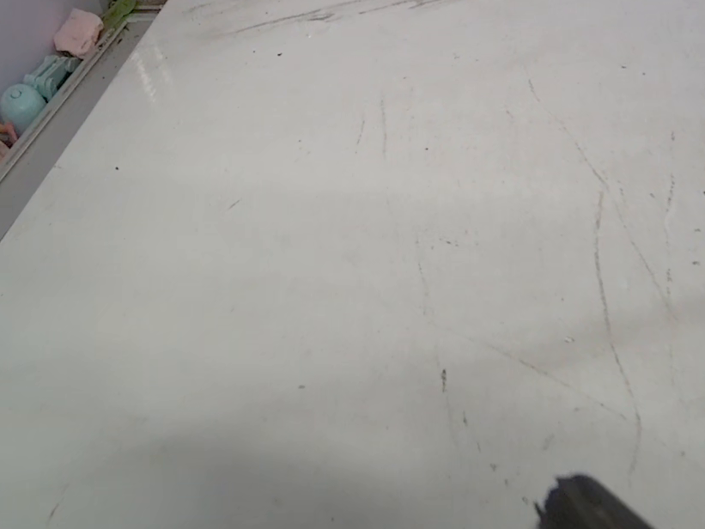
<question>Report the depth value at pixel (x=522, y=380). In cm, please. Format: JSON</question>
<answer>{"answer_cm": 20.5}</answer>
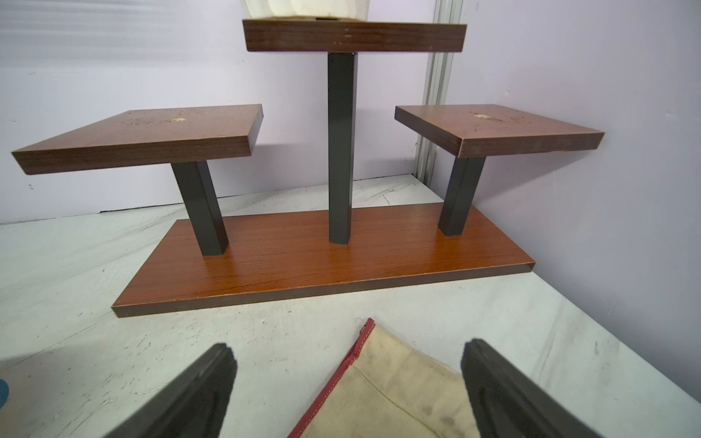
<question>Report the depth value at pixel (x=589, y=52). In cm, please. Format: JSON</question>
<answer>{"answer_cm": 24.5}</answer>
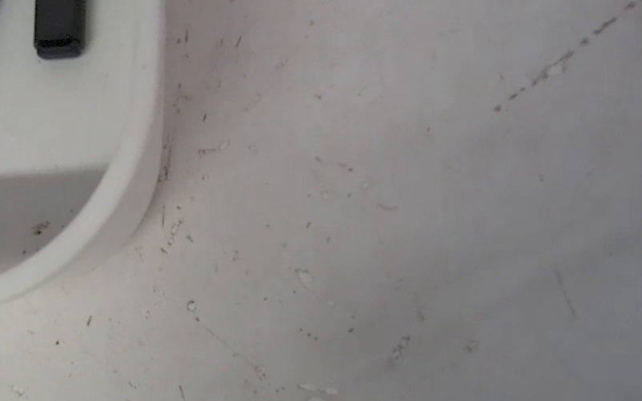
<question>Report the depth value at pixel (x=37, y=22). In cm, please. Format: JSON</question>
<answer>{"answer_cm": 17.2}</answer>
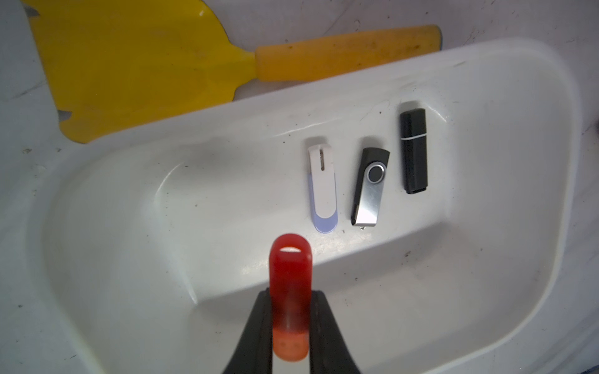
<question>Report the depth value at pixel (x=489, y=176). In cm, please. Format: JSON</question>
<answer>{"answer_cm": 15.5}</answer>
